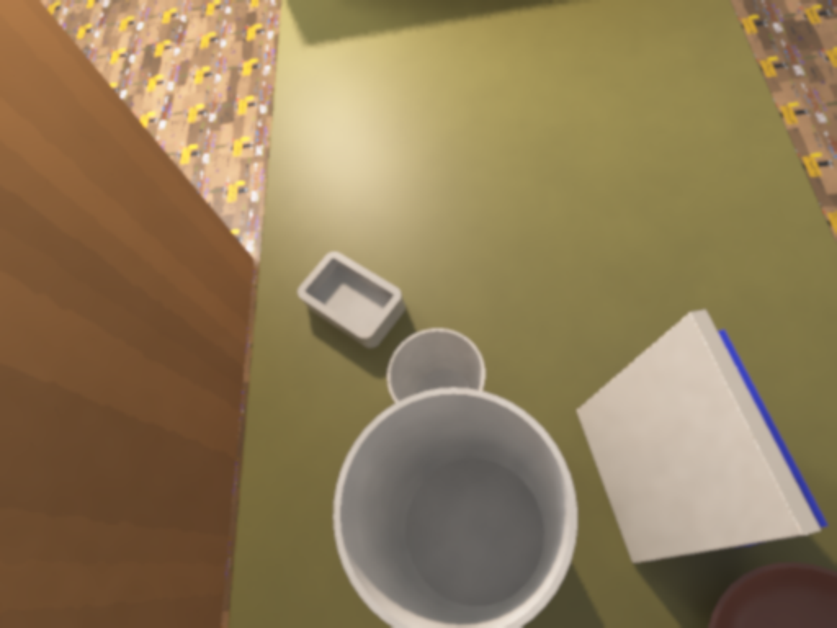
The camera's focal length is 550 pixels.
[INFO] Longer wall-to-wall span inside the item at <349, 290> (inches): 2.8 inches
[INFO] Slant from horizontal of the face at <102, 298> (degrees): 90°
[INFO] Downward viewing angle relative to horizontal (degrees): 64°
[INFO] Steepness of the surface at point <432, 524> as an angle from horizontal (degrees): 0°
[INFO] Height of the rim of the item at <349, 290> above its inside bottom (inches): 0.7 inches
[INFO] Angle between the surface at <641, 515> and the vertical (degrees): 16°
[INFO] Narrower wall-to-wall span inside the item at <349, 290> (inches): 1.6 inches
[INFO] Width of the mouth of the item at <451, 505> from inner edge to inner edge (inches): 4.1 inches
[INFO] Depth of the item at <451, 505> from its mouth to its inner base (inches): 6.6 inches
